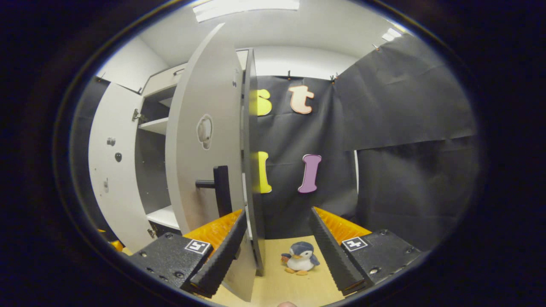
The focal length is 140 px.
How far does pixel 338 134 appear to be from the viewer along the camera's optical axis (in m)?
0.95

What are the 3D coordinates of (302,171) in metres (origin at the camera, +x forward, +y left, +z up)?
(0.940, -0.212, -0.119)

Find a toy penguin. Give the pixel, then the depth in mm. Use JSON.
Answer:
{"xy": [300, 257], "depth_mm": 442}

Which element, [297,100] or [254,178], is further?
[297,100]

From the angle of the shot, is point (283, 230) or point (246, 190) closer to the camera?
point (246, 190)

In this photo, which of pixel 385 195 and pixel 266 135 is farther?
pixel 266 135

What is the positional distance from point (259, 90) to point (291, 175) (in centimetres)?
78.6

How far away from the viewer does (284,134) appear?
0.95 meters

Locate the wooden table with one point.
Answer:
(294, 289)

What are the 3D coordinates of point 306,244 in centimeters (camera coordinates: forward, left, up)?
(46.5, -14.6, -43.7)

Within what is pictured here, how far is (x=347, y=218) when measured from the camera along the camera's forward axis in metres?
0.90

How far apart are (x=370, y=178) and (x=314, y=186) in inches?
16.15

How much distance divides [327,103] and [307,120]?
0.26 m

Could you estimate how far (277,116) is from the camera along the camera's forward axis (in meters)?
0.97

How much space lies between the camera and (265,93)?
967 millimetres

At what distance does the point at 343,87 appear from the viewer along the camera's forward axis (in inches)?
32.87

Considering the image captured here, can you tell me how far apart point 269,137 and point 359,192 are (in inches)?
31.30

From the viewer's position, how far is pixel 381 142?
0.54 m

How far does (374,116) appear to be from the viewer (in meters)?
0.57
